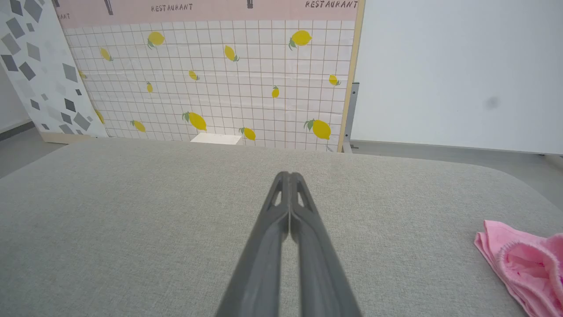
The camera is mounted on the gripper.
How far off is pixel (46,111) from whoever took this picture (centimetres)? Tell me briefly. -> Pixel (46,111) has a depth from the camera of 112.8cm.
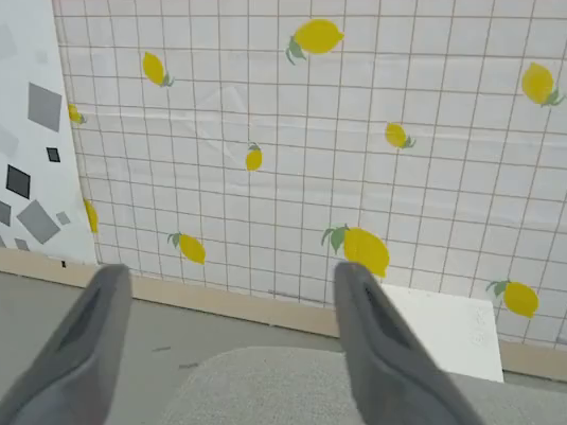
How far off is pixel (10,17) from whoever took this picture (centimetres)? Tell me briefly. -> Pixel (10,17) has a depth from the camera of 88.7cm.
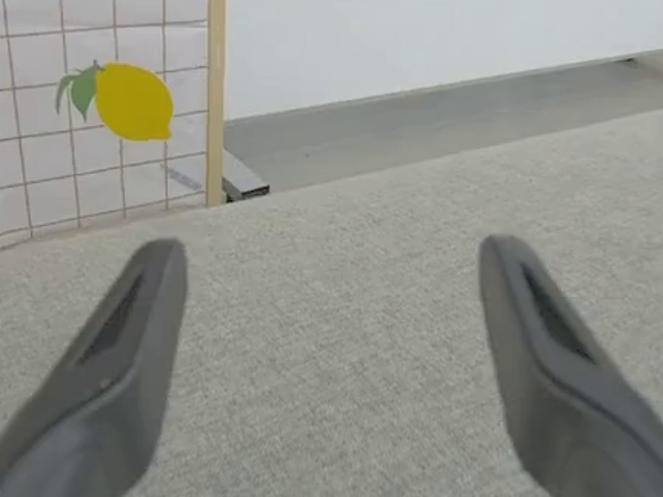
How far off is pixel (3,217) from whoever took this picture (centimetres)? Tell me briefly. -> Pixel (3,217) has a depth from the camera of 70.7cm.
